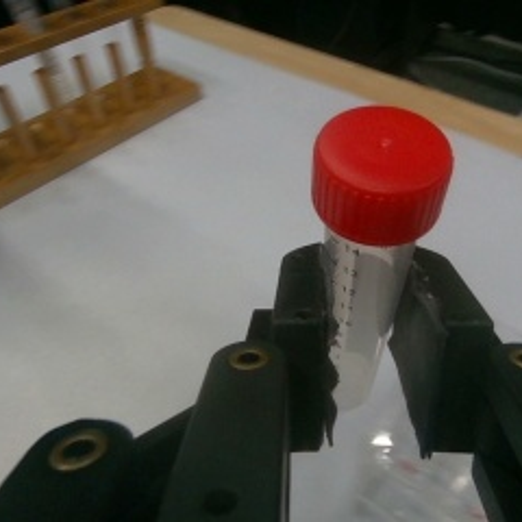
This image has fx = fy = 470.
Hey, how wide's the red cap at pixel (x=383, y=155)?
1.8 centimetres
What distance is the red cap at pixel (x=383, y=155) from the camera at?
[1] 11.3 centimetres
[2] 6.4 centimetres
[3] 20.1 centimetres
2
